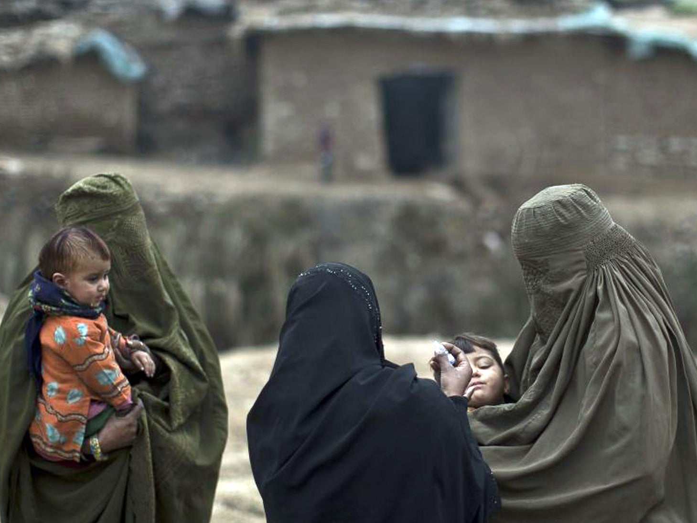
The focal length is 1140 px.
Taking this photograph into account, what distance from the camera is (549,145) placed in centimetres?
1592

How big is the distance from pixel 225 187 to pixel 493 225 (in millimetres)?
3469

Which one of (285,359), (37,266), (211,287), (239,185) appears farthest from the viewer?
(239,185)

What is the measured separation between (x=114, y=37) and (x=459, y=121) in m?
5.02

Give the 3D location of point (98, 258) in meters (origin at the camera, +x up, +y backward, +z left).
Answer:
(0.01, -3.23, 0.71)

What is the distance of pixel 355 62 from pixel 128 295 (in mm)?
12023

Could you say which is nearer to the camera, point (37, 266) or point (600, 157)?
point (37, 266)

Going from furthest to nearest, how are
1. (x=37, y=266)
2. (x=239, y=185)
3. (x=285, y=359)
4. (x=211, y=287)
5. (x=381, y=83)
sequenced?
1. (x=381, y=83)
2. (x=239, y=185)
3. (x=211, y=287)
4. (x=37, y=266)
5. (x=285, y=359)

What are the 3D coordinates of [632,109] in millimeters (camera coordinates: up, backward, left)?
(2084, -15860, -3901)

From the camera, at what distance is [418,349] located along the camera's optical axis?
9657 millimetres

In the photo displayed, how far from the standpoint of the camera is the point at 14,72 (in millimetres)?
14932

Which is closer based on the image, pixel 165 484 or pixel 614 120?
pixel 165 484

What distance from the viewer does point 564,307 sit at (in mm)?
3173

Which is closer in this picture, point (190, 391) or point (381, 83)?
point (190, 391)

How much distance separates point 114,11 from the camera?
16.6 metres

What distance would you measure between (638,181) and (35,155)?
8224mm

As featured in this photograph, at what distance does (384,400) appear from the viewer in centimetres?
251

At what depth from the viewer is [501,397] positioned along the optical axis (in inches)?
133

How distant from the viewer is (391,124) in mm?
17208

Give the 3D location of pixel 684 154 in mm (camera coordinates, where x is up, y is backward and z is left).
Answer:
(1471, -15915, -4641)

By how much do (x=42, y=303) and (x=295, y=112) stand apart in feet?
40.3

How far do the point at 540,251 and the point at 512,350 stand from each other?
1.33ft

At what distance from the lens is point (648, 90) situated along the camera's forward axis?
15780 mm
